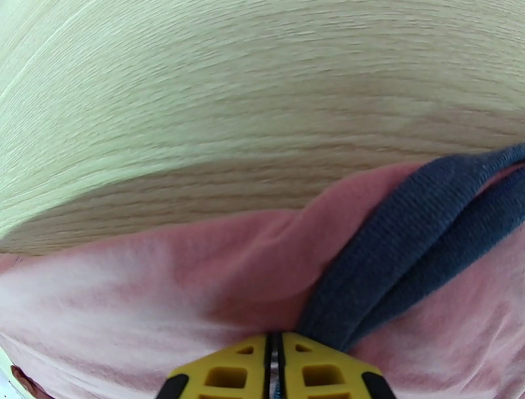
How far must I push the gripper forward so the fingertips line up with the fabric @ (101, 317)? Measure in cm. ~1.1 cm
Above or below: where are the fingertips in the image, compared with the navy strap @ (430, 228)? below
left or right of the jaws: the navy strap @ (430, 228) right
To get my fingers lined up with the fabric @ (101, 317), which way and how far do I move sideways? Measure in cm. left 8.3 cm
